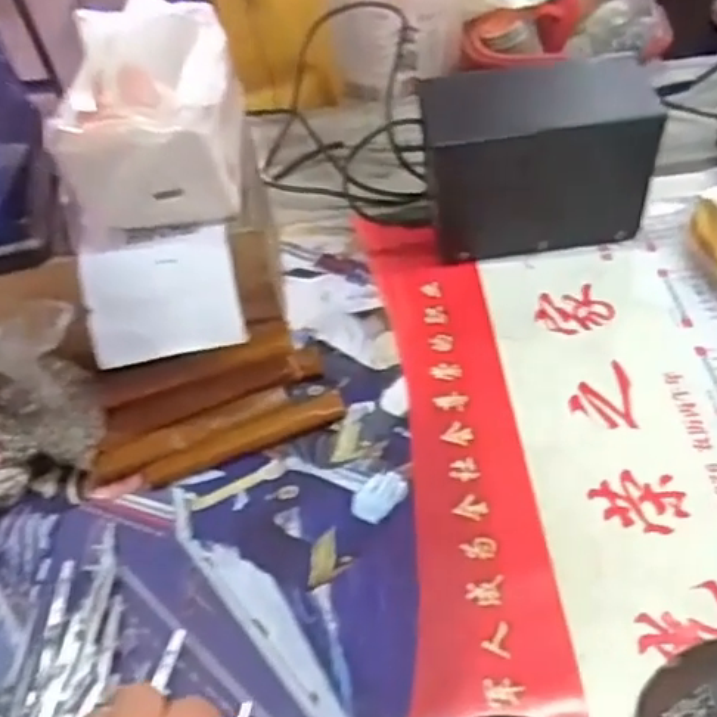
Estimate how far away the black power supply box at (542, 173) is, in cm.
59.6
